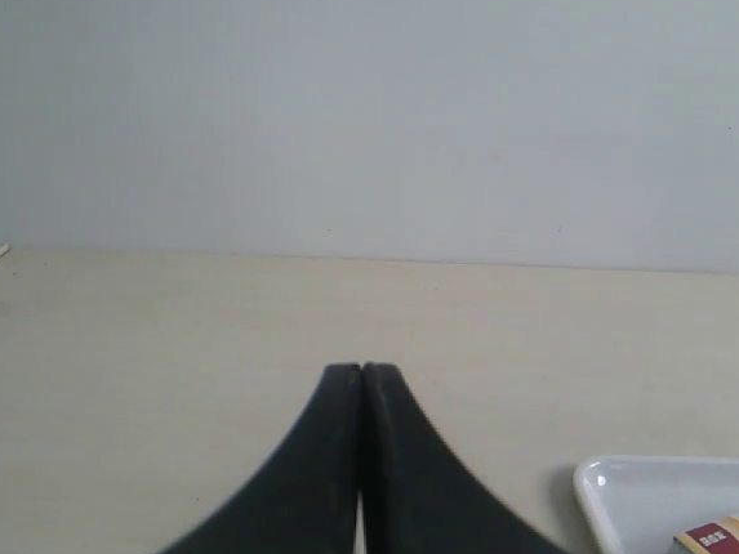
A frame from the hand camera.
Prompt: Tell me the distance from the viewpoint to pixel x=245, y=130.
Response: About 630 millimetres from the camera.

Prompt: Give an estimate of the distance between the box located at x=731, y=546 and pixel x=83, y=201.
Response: The distance is about 627 millimetres.

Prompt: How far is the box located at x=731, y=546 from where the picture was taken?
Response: I'd estimate 322 millimetres.

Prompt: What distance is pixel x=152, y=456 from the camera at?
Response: About 418 millimetres from the camera.

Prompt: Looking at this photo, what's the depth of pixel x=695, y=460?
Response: Estimated at 426 millimetres.

